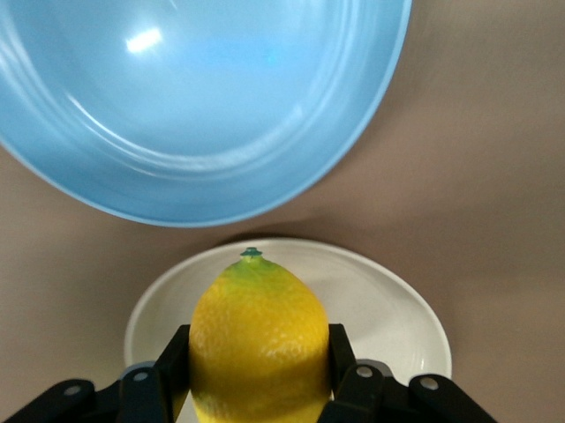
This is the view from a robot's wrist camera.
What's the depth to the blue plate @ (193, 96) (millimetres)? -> approx. 157 mm
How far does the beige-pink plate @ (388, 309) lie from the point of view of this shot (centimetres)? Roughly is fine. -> approx. 19 cm
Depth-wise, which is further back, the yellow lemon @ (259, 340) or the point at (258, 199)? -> the point at (258, 199)
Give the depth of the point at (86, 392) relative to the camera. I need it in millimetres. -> approx. 103 mm
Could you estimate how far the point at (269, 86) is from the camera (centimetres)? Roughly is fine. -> approx. 15 cm
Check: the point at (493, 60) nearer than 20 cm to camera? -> yes
